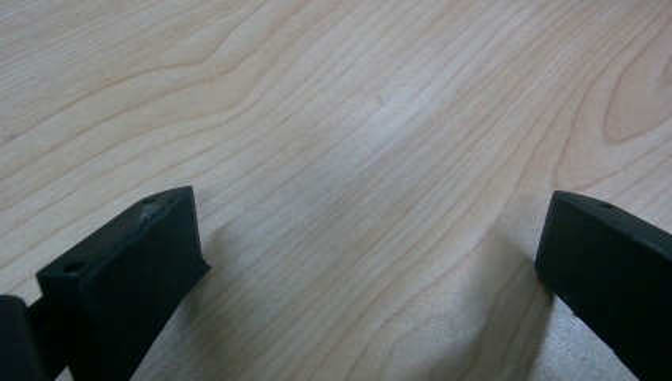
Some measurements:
Is the point at x=78, y=170 further away from the camera than the point at x=604, y=321?
(A) Yes
(B) No
(A)
Would the point at x=294, y=345 be more than 20 cm from the camera in this shot?
(A) Yes
(B) No
(B)
what's the gap in depth from the point at x=500, y=345 to the point at x=539, y=159
No need to be exact.
2 cm
What depth would a depth sensor at the camera report for the point at x=601, y=351?
(A) 18 cm
(B) 9 cm
(B)
Depth reading at the point at x=313, y=299?
(A) 15 cm
(B) 23 cm
(C) 6 cm
(D) 9 cm
(D)
